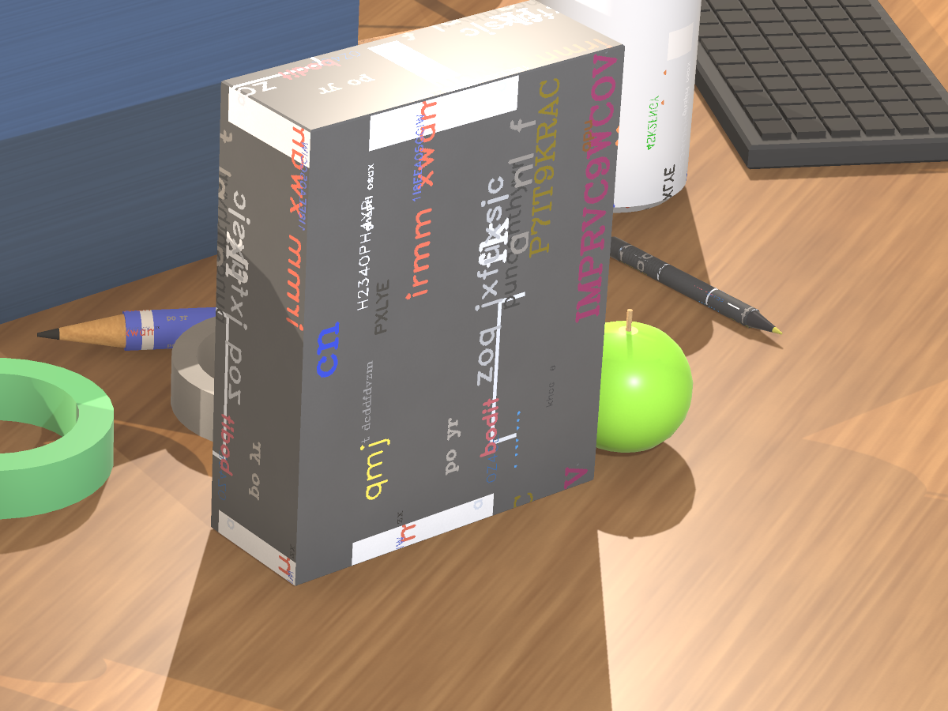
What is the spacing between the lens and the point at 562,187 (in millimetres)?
1711

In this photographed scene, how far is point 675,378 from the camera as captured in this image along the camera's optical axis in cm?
179.8

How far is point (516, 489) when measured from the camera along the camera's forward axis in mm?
1766

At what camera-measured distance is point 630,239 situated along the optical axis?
2025 millimetres

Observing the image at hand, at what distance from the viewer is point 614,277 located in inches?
78.15

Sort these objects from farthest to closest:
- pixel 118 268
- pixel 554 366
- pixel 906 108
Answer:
pixel 906 108 → pixel 118 268 → pixel 554 366

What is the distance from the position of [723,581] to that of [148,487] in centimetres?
25.9

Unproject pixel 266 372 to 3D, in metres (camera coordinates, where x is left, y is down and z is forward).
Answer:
(0.087, 0.007, 1.675)

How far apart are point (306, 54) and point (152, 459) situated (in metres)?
0.273

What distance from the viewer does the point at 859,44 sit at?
2.227m

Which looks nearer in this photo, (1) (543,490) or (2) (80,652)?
(2) (80,652)

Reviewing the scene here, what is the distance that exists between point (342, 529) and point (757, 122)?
505 mm

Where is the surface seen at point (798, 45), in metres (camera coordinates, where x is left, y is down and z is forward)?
(-0.180, -0.172, 2.221)

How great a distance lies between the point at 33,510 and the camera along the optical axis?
174.3 cm

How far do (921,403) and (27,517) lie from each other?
1.412 feet

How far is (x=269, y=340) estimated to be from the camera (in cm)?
166.7

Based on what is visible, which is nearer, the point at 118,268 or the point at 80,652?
the point at 80,652

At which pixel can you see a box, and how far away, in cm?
(411, 284), 167.5 cm
